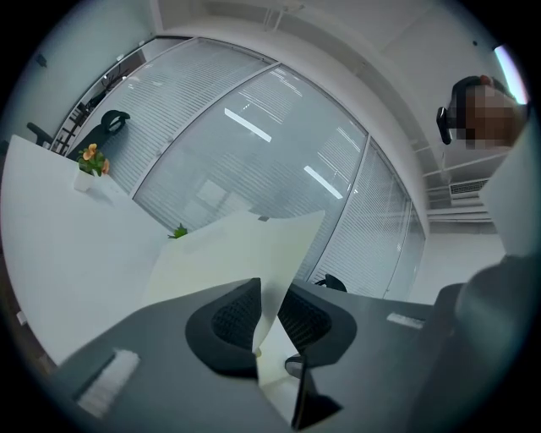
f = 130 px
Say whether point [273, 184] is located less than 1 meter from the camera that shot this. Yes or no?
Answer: Yes.
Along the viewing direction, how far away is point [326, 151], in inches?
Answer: About 30.2 inches.
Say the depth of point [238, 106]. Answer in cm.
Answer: About 62.1 centimeters.
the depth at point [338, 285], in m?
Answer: About 0.576 meters.
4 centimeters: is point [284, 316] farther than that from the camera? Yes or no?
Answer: Yes.
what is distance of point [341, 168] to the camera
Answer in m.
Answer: About 0.796 meters.
